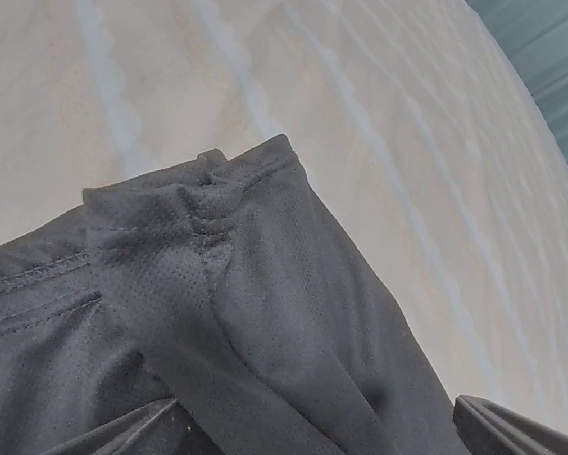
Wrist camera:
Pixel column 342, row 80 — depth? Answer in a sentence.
It's about 21.4 centimetres away.
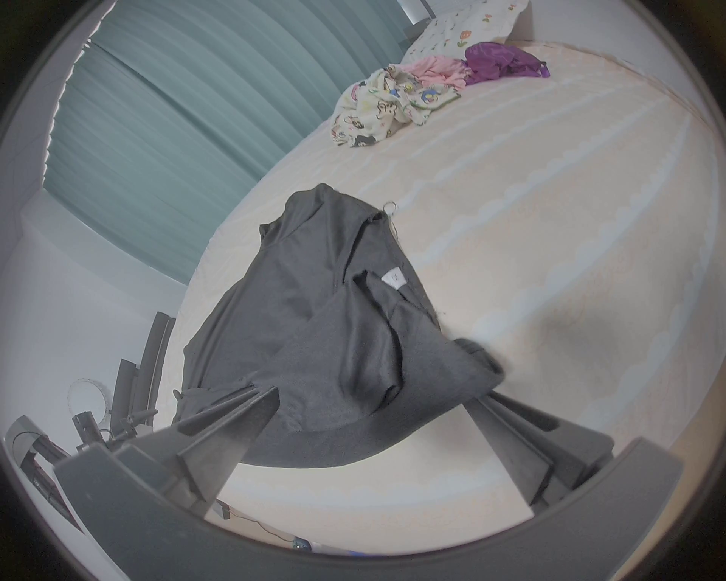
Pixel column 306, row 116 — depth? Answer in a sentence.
It's about 106.8 centimetres away.
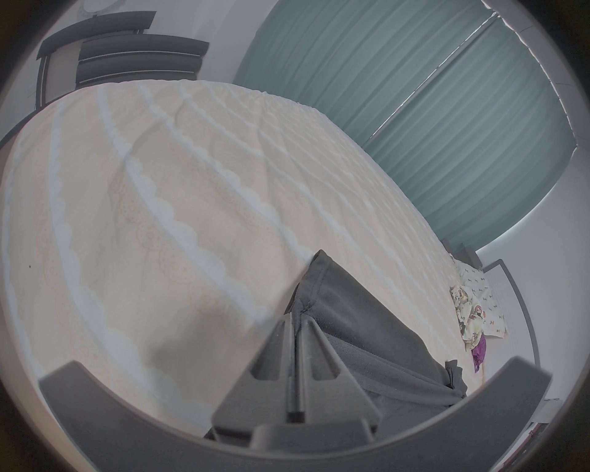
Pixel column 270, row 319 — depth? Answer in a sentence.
It's about 10.8 centimetres away.
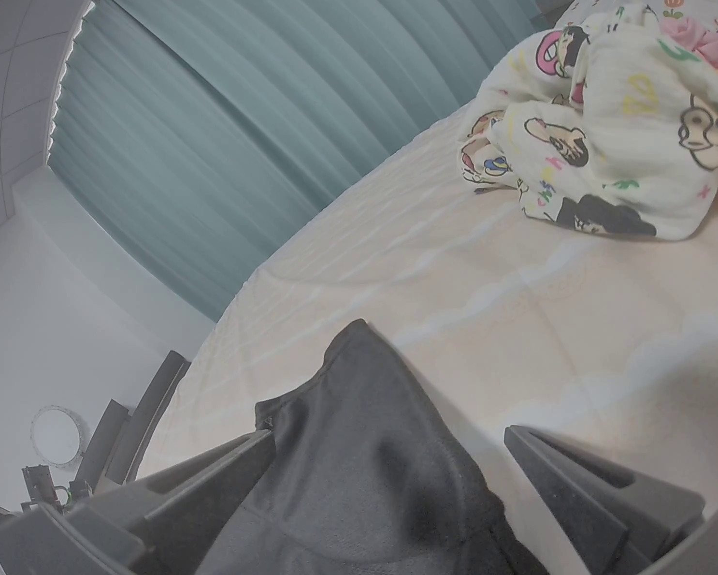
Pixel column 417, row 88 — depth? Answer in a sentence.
It's about 98.6 centimetres away.
